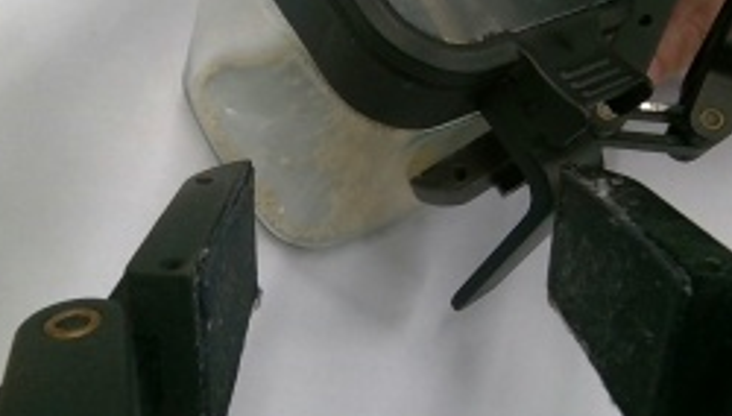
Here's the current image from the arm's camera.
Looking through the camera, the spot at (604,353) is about 9 centimetres away.
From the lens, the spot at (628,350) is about 8 centimetres away.
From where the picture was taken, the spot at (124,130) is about 18 centimetres away.
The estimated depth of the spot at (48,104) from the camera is 17 centimetres.
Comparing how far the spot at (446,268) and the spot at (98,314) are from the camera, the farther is the spot at (446,268).
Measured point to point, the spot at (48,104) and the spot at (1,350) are 7 centimetres apart.
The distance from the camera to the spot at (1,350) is 14 centimetres.
